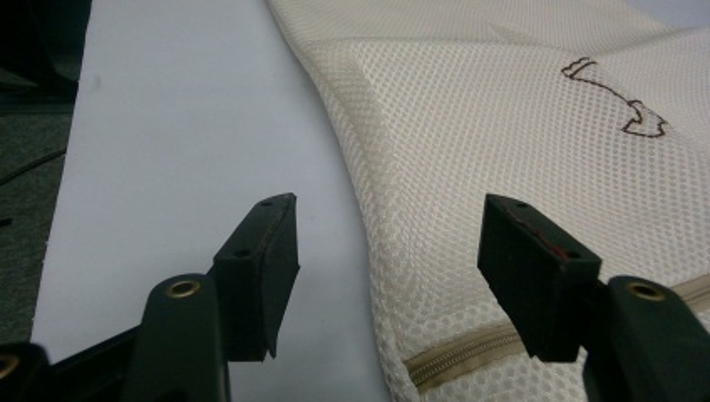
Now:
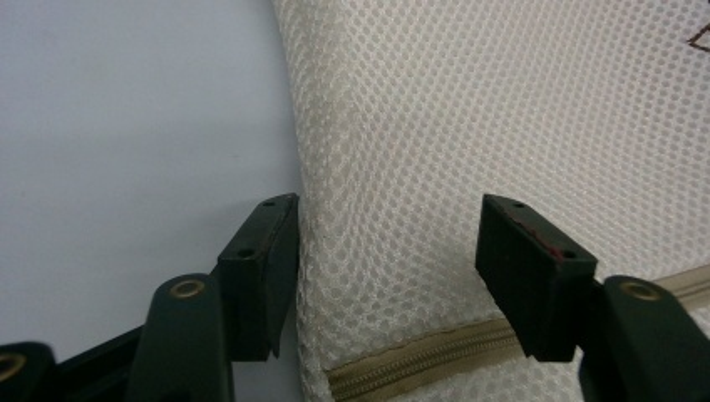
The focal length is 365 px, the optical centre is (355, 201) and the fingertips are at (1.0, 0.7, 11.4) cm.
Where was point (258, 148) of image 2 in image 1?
[327, 213]
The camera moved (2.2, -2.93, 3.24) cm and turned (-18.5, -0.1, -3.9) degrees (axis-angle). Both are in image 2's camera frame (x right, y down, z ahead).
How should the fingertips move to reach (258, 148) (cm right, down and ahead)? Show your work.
Same point in image 1: (327, 213)
Lens distortion: small
Without the rotation = (327, 213) rotated by (18.5, 0.1, 3.9) degrees = (330, 90)
Shift in x = 330 - 258 = 72 px
Pixels from centre = 330 - 355 = -25 px
Depth = (focal length * move right - pixels from centre * move ahead) / shift = (365 * 2.2 - (-25) * 3.24) / 72 = (803 - (-81)) / 72 = 884 / 72 = 12.3 cm
Right of the camera = (x - centre x) * depth / focal length = (258 - 355) * 12.3 / 365 = -3.3 cm
Down from the camera = (y - centre y) * depth / focal length = (148 - 201) * 12.3 / 365 = -1.8 cm
From the fingertips = (right, down, depth) - fingertips = (-3.3, -1.8, 12.3) - (1.0, 0.7, 11.4) = (-4.3, -2.5, 0.9) cm
Between the fingers? no
